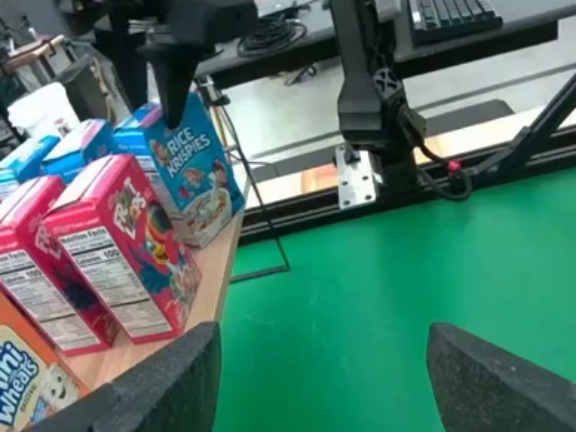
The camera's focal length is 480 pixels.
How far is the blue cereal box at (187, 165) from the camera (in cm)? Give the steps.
True span ≈ 12.4 cm
Edges: (146, 105), (226, 222)
Span in the image = √((226 − 146)² + (222 − 105)²) = 142 px
Distance from the camera = focal length × true span / span in the image = 480 × 12.4 / 142 = 41.9 cm
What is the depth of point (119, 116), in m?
4.238
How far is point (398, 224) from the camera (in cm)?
61.8
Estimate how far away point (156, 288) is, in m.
0.341
